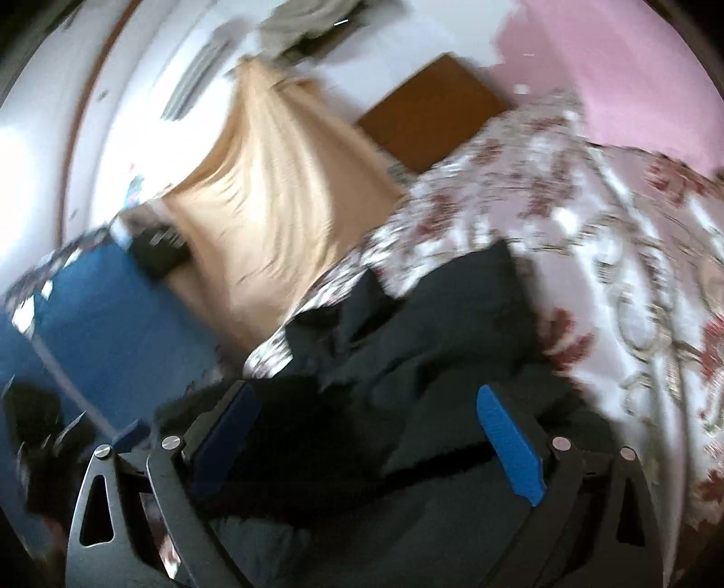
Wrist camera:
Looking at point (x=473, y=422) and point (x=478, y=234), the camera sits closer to point (x=473, y=422).
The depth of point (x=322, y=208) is 115 cm.
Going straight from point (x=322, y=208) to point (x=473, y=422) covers 114 cm.
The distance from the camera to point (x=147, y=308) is 104 cm.
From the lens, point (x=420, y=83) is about 110 cm away.
